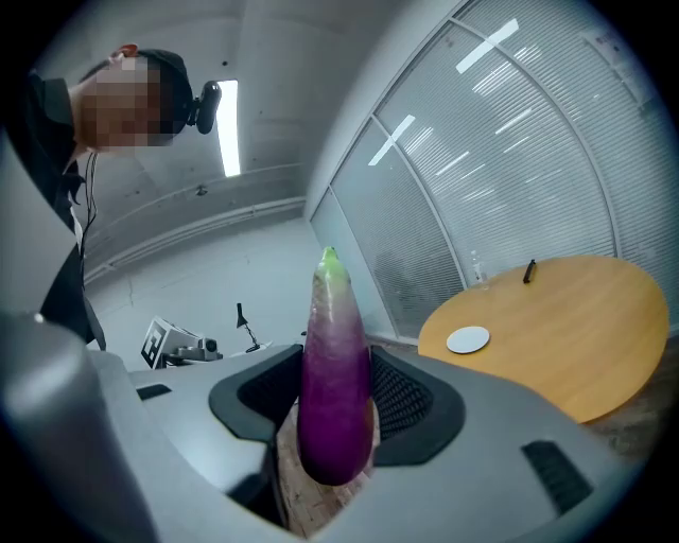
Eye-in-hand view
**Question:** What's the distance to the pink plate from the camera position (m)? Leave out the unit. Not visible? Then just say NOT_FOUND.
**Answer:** NOT_FOUND

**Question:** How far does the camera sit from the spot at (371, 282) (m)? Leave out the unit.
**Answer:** 2.15

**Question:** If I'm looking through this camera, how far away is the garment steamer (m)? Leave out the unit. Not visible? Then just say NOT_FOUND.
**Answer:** NOT_FOUND

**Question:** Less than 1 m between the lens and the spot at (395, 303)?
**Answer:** No.

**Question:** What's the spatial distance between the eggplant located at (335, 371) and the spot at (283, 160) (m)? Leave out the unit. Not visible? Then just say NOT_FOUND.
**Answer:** 3.53

